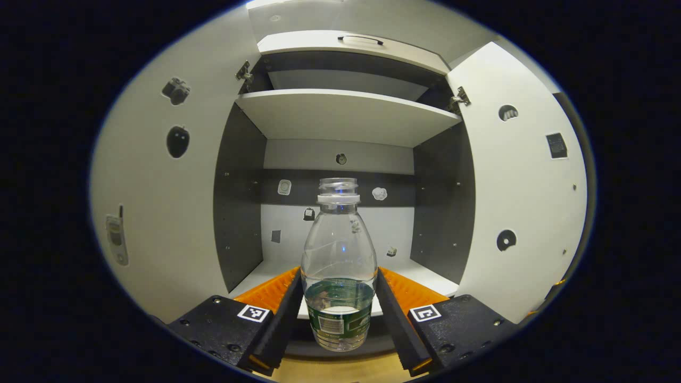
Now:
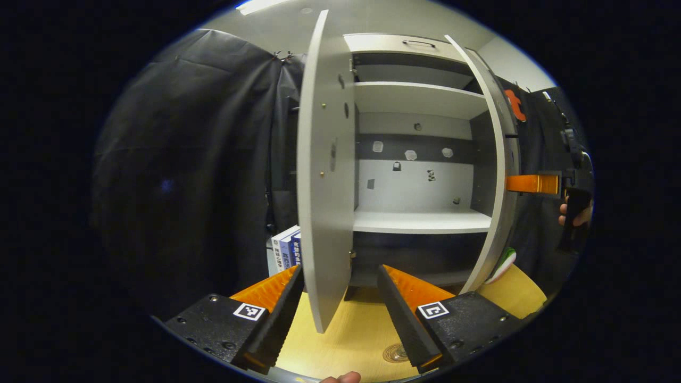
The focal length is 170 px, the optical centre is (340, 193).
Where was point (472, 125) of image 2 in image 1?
[416, 155]
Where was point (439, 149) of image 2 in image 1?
[369, 189]
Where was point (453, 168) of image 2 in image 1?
[386, 213]
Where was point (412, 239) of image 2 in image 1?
hidden
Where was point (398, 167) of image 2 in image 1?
[310, 215]
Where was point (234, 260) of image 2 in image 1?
out of view
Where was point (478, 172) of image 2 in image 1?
[420, 216]
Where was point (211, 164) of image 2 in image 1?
out of view
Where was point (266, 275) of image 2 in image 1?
hidden
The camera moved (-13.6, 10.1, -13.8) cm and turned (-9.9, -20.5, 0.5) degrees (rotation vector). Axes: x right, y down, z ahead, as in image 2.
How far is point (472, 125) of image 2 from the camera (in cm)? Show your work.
In image 1: (416, 155)
Lens distortion: too large to triangulate
Depth by eye ≈ 48.9 cm
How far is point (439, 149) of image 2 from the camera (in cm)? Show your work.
In image 1: (369, 189)
Lens distortion: too large to triangulate
Depth by eye ≈ 57.1 cm
